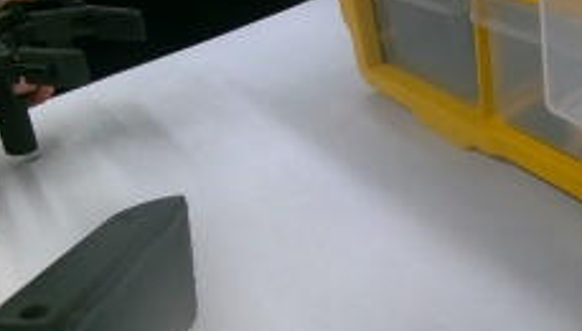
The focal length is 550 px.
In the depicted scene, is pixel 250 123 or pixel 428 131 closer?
pixel 428 131

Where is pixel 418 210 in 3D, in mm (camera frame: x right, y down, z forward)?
(75, 26, 317)

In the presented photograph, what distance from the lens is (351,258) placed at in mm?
301

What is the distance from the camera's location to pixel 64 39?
0.467m

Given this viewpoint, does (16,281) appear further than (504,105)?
Yes

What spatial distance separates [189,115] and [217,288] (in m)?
0.218

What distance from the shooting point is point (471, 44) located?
31.7 centimetres

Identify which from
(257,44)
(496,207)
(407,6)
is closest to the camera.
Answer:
(496,207)

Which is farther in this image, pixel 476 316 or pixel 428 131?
pixel 428 131

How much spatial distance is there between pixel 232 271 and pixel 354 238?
7.1 centimetres

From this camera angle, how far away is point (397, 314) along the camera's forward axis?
26.1 cm

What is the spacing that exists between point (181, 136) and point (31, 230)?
127mm

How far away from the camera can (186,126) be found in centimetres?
48.1

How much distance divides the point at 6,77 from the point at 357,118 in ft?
0.763

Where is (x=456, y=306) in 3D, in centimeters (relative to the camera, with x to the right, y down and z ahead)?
(7.9, 6.8, 25.4)

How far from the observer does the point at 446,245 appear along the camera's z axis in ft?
0.943

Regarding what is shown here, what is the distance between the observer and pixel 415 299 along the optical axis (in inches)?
10.43

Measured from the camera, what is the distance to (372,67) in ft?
1.395

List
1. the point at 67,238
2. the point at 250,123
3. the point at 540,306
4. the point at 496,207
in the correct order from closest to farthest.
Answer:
1. the point at 540,306
2. the point at 496,207
3. the point at 67,238
4. the point at 250,123

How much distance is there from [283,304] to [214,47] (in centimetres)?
39.3

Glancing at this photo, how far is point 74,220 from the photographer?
408 mm

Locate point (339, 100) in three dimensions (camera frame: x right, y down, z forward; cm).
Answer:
(4.1, -5.2, 45.0)

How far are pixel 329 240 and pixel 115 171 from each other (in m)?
0.205
